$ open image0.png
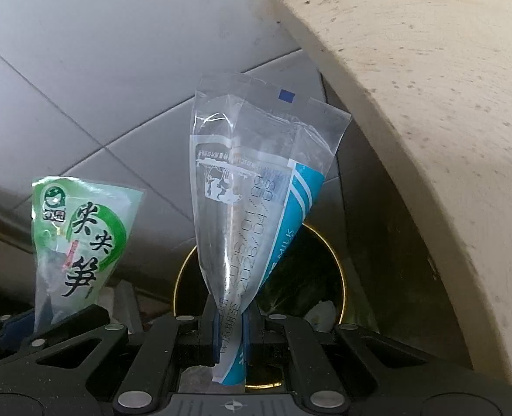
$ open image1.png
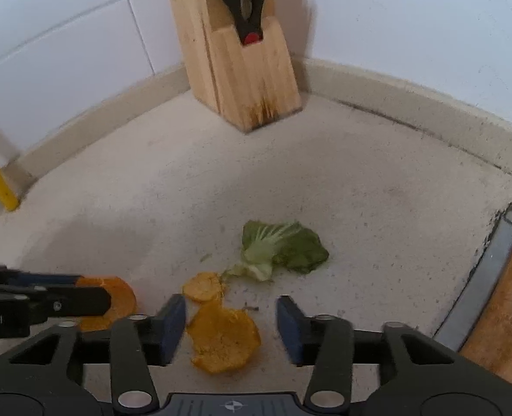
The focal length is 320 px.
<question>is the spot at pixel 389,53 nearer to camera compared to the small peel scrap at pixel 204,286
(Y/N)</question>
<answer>N.</answer>
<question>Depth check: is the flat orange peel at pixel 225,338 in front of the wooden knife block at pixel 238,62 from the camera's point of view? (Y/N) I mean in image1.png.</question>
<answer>Y.</answer>
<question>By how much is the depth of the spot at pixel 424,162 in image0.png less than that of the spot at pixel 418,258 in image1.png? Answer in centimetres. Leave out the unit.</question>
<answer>7.3</answer>
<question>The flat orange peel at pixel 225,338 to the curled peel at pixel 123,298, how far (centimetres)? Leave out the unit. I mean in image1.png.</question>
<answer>7.5</answer>
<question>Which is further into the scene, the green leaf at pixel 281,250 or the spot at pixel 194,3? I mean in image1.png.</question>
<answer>spot at pixel 194,3</answer>
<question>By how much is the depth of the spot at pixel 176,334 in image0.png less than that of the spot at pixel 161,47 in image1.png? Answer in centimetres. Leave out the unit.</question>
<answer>33.9</answer>
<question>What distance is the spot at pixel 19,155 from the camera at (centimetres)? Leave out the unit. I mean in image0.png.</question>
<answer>26.6</answer>
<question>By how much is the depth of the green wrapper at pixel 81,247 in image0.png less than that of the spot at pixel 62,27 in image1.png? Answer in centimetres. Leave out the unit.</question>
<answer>16.9</answer>
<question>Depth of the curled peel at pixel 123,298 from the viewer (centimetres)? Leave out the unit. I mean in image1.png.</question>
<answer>19.1</answer>
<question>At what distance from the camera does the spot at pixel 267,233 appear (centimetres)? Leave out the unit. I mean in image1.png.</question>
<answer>21.4</answer>
